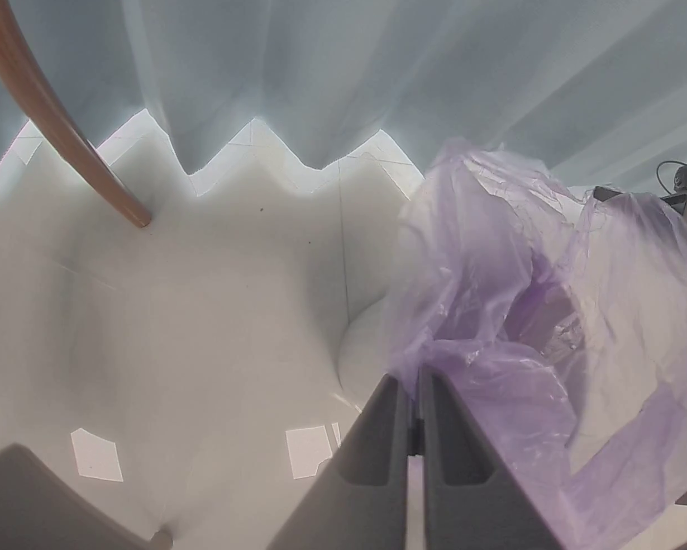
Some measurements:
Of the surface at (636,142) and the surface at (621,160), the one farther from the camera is the surface at (621,160).
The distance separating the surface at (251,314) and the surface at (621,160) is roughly 77cm.
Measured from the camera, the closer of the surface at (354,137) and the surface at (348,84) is the surface at (348,84).
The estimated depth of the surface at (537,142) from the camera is 41cm.
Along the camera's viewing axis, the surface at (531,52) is 21cm out.
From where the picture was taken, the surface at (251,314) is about 39cm away.
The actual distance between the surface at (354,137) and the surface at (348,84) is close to 13cm.
